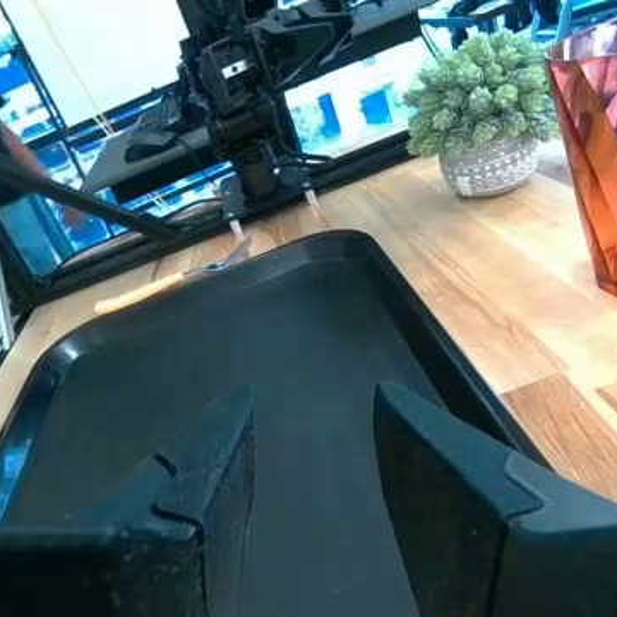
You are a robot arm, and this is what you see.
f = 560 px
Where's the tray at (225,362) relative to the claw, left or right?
The answer is left.

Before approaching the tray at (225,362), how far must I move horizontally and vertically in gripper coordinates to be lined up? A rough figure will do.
Move 0.05 meters left and 0.15 meters down.

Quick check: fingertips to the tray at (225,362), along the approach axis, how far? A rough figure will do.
Around 0.33 meters forward.

